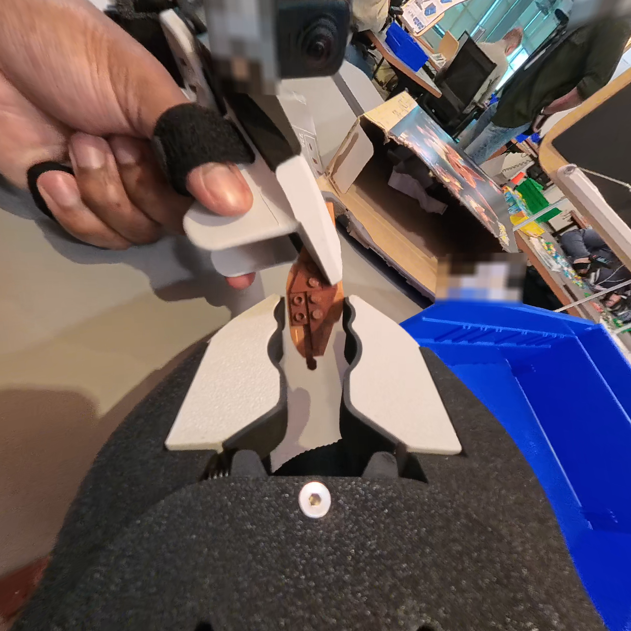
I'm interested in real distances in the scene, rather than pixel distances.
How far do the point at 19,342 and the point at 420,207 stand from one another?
49.4 cm

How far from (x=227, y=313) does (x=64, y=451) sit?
0.340 feet

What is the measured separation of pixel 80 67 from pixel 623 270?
218.3 centimetres

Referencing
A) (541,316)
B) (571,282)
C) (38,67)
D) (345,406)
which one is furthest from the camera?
(571,282)

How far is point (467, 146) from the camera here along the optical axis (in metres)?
2.25

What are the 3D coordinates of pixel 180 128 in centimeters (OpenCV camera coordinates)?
(-4.9, -6.8, 9.6)

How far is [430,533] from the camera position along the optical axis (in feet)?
0.15

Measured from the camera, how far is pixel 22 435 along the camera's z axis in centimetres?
11.1

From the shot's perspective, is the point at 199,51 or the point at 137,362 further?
the point at 137,362

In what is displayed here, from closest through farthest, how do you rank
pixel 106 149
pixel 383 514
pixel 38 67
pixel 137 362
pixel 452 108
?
1. pixel 383 514
2. pixel 38 67
3. pixel 106 149
4. pixel 137 362
5. pixel 452 108

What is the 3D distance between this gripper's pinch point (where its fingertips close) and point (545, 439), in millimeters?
357

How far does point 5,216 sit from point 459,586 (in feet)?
0.78

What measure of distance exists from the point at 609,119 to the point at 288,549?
1.896 feet

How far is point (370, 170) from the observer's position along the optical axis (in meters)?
0.42

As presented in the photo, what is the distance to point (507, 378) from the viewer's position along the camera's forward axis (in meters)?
0.34

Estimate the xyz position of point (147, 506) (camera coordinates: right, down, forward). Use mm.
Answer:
(-33, 37, 52)

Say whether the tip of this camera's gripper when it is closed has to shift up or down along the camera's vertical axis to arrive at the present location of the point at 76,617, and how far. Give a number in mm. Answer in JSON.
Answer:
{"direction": "down", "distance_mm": 51}

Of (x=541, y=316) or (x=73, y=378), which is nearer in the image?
(x=73, y=378)

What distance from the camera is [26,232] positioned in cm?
14.5

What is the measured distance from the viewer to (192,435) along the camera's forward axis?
0.211 feet

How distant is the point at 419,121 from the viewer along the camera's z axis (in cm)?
40.5

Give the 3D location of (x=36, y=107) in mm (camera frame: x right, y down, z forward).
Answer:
(-115, -86, 109)

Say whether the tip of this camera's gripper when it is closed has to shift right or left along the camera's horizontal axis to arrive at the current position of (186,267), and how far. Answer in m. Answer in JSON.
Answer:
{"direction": "left", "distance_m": 0.089}

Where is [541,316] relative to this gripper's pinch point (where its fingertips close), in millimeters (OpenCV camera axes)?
(184, 10, 70)

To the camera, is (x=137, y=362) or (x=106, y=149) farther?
(x=137, y=362)

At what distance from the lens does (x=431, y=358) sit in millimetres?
90

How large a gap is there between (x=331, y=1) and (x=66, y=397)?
23.9 cm
